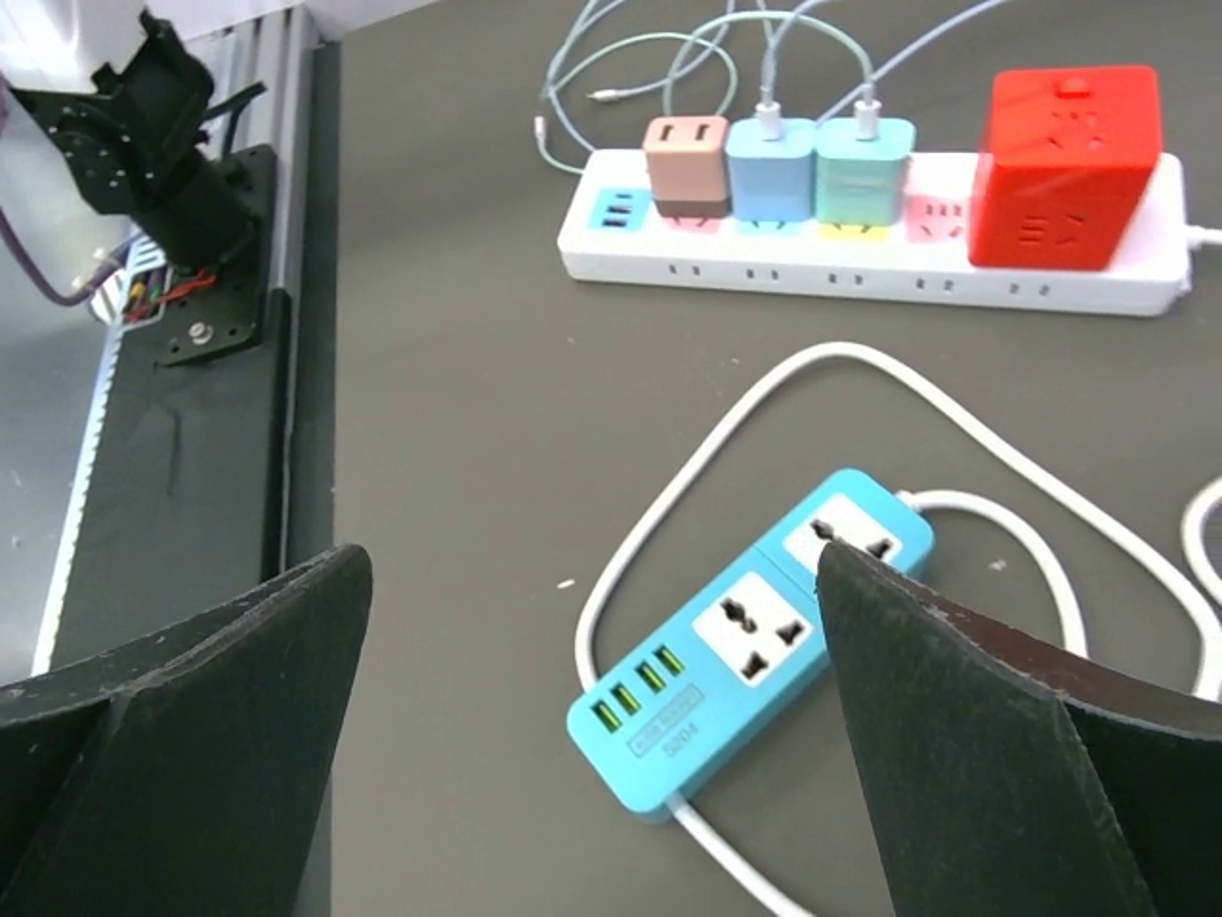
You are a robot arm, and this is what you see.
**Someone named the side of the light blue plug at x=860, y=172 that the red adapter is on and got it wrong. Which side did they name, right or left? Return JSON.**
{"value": "left"}

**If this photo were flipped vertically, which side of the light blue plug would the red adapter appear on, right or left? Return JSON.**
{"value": "right"}

